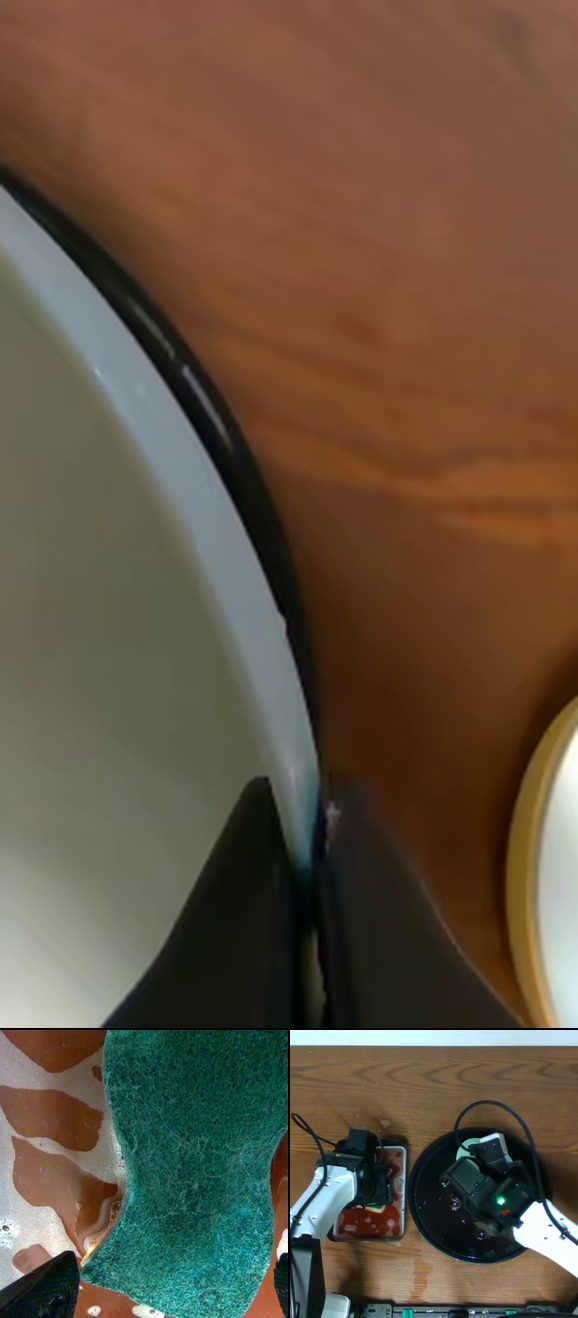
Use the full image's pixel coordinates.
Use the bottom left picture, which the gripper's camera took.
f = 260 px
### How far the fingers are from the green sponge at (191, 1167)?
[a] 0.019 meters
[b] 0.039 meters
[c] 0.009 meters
b

